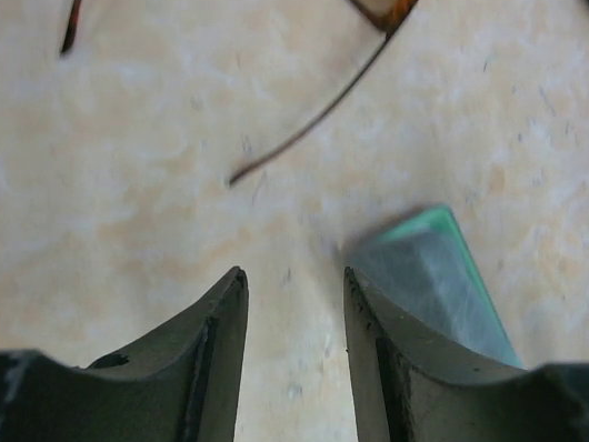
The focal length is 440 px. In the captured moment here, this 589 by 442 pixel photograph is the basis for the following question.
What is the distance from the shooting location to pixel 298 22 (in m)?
0.274

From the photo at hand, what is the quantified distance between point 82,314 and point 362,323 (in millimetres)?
181

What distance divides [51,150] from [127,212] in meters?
0.051

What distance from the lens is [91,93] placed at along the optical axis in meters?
0.238

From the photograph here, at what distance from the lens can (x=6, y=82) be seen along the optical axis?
22.8 centimetres

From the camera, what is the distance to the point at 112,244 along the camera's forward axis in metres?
0.234

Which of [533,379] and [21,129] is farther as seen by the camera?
[21,129]

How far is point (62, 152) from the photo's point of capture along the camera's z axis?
0.232 m

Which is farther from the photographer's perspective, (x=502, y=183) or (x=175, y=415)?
(x=502, y=183)

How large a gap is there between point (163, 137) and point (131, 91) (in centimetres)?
3.1

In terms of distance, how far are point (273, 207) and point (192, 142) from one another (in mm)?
60

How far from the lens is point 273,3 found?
0.888 feet

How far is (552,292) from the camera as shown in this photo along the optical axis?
12.01 inches

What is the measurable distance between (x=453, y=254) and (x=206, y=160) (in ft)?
0.473

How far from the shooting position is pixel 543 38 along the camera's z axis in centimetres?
32.4

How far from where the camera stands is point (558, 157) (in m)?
0.317

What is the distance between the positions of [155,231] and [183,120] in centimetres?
6.6

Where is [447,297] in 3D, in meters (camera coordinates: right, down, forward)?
(0.067, 0.033, 0.190)

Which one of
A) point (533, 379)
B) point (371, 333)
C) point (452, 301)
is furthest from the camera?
point (452, 301)

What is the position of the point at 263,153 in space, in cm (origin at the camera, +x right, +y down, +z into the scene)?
(-1.8, -4.0, 26.0)

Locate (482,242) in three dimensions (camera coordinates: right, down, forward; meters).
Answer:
(0.128, 0.015, 0.294)

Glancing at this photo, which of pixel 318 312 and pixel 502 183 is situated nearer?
pixel 318 312

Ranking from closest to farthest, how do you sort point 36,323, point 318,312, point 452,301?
point 452,301 < point 36,323 < point 318,312
